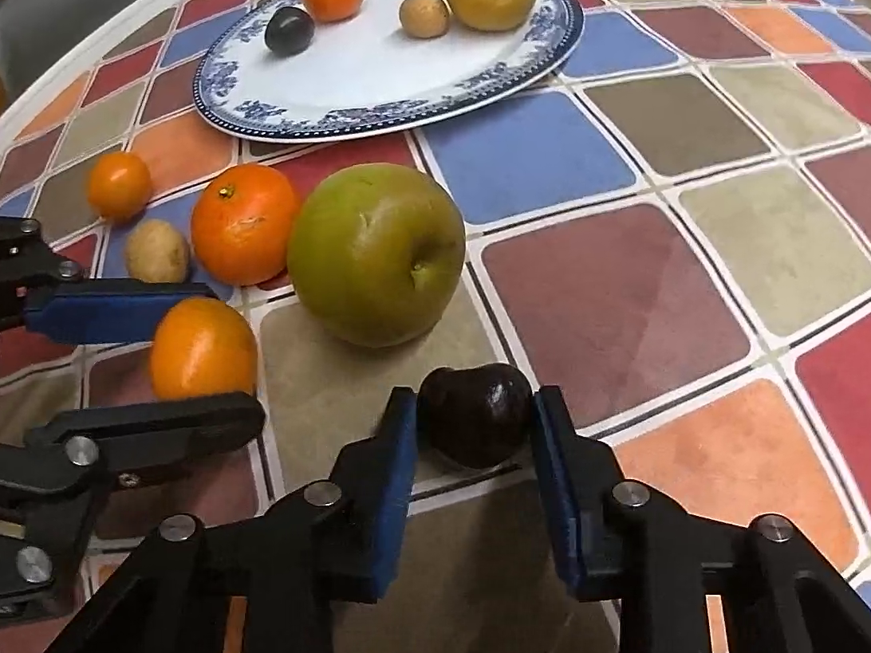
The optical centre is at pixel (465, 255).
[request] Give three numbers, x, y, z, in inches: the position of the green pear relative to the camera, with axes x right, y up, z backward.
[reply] (-0.9, 0.2, -4.5)
